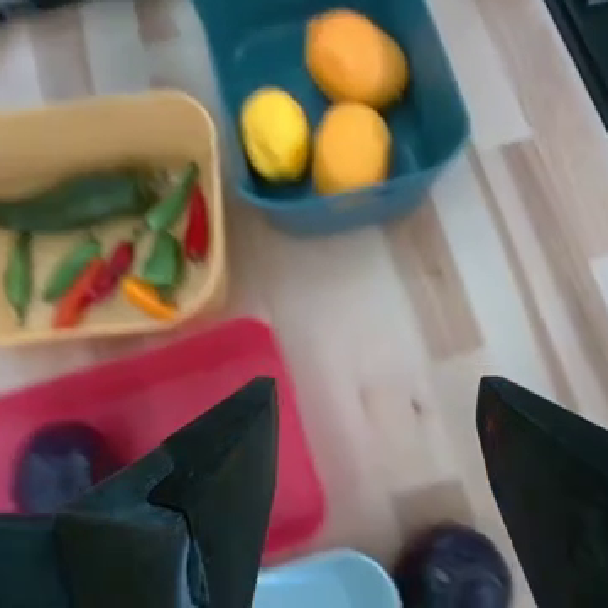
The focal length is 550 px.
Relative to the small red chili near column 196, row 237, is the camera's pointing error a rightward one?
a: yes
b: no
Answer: a
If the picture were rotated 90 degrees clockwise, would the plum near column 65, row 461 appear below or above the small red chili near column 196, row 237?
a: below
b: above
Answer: b
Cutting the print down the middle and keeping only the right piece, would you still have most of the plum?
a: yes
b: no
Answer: b
